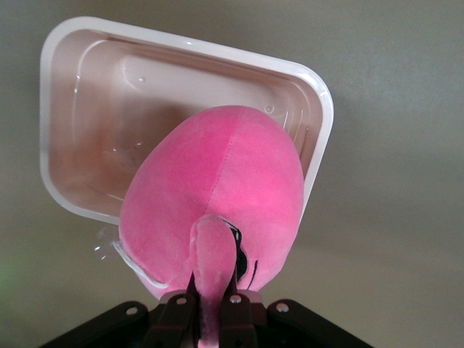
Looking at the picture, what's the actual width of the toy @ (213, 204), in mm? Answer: approx. 147 millimeters
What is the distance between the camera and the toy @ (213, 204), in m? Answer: approx. 0.174 meters
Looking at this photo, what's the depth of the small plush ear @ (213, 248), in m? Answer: approx. 0.138 meters
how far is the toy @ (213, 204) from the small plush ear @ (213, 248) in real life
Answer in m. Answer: approx. 0.041 meters
